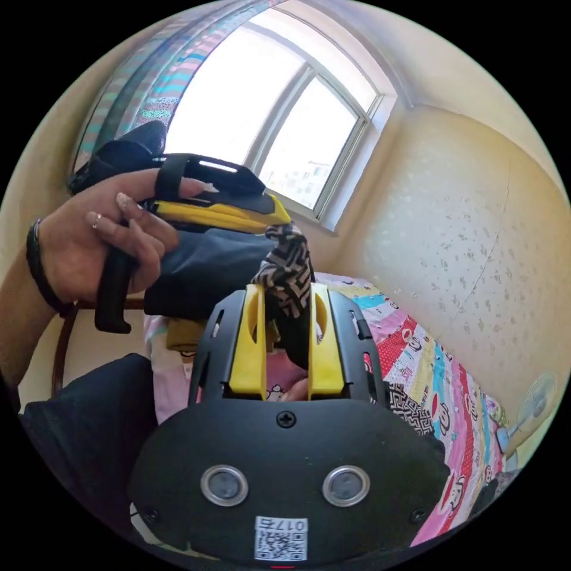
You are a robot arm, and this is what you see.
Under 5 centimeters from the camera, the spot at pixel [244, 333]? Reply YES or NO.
NO

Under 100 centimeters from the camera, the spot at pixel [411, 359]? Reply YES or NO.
YES

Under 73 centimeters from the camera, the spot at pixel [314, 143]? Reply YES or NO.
NO

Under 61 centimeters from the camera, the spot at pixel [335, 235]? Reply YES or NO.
NO

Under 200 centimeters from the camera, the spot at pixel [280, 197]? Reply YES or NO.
YES

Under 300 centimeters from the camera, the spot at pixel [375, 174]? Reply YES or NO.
YES

